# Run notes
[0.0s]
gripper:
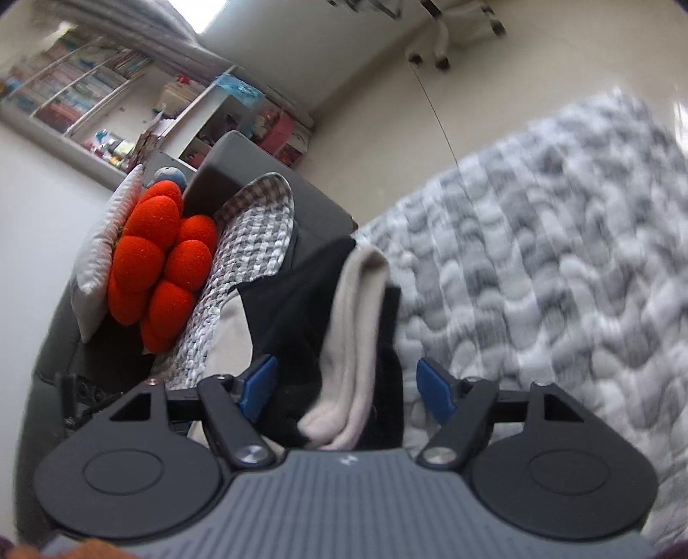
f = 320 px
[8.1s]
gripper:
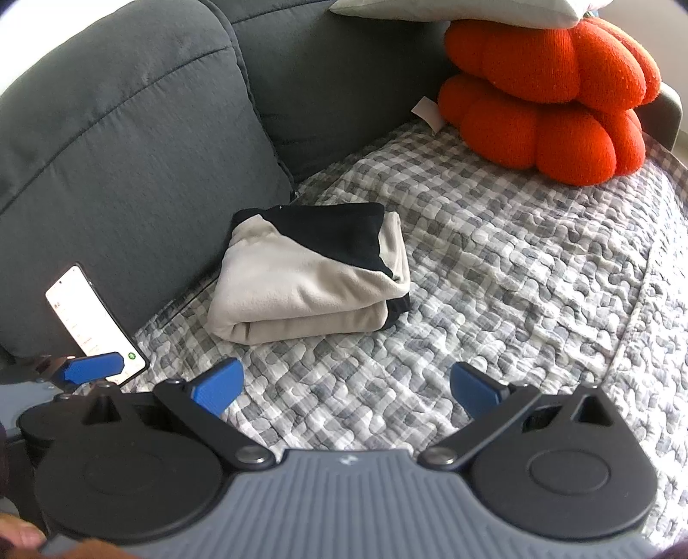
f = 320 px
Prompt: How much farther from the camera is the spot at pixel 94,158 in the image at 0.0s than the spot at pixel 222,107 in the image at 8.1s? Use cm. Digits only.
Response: 69.5

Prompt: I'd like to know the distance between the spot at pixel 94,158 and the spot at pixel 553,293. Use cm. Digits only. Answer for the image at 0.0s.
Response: 166.8

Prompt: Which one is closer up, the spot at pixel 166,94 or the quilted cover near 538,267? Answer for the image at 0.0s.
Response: quilted cover near 538,267

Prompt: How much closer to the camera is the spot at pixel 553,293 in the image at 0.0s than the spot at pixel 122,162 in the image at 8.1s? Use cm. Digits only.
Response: 16.3

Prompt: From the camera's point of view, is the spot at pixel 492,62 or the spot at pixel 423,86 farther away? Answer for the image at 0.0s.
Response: spot at pixel 423,86

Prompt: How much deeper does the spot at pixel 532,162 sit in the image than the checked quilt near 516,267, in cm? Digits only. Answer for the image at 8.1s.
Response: 7.1

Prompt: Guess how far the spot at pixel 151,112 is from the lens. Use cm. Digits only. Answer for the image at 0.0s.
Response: 147.3

